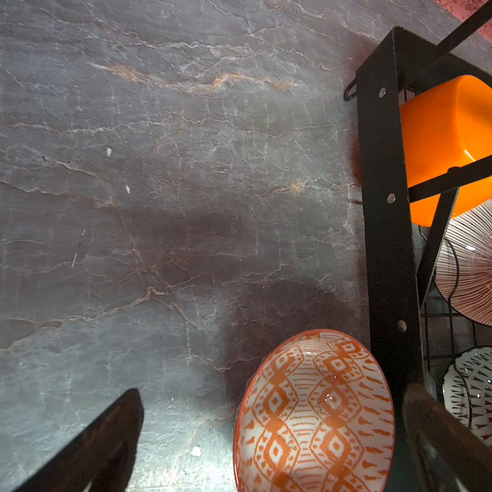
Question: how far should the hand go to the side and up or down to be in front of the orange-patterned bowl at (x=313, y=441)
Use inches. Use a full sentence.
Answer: Pointing the fingers straight at the orange-patterned bowl at (x=313, y=441) calls for a shift of 1.2 inches right and 5.2 inches down.

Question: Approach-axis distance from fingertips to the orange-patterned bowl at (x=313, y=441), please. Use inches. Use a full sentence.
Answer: Counting only the direction the gripper points, the orange-patterned bowl at (x=313, y=441) is ahead of the jaw tips by 2.4 inches.

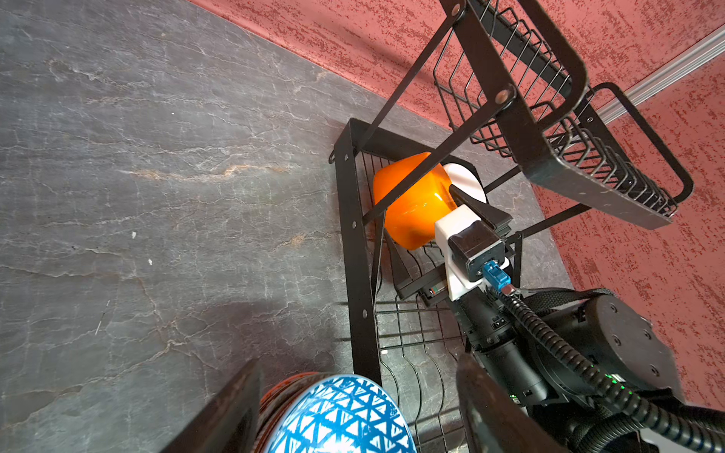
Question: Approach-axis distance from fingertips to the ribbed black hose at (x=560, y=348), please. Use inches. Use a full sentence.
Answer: Counting only the direction the gripper points, the ribbed black hose at (x=560, y=348) is ahead of the jaw tips by 2.1 inches.

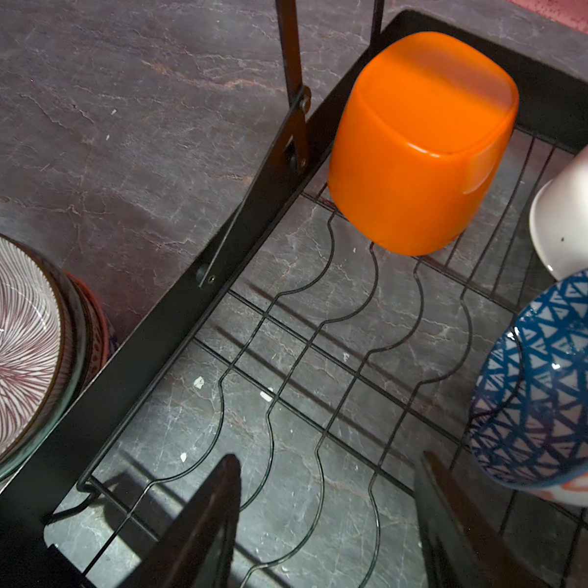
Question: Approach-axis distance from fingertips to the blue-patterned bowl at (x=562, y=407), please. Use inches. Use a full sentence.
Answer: Counting only the direction the gripper points, the blue-patterned bowl at (x=562, y=407) is ahead of the jaw tips by 3.4 inches.

